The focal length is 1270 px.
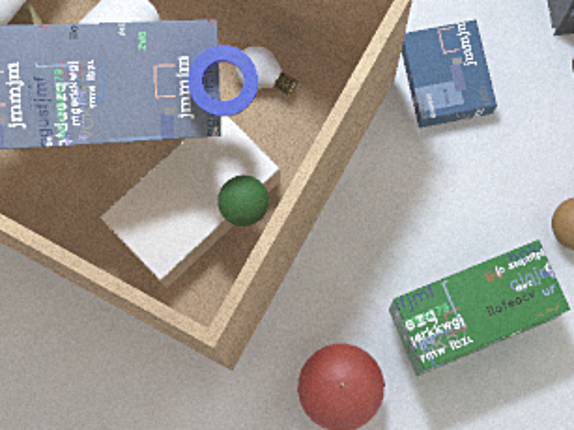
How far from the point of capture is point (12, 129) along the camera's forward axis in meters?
0.945

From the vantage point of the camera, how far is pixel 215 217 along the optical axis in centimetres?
107.1

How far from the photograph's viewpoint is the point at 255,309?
101.3 cm

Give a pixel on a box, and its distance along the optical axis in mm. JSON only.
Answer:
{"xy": [186, 200], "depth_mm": 1074}

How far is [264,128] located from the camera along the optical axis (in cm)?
113.5

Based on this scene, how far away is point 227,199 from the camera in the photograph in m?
1.035
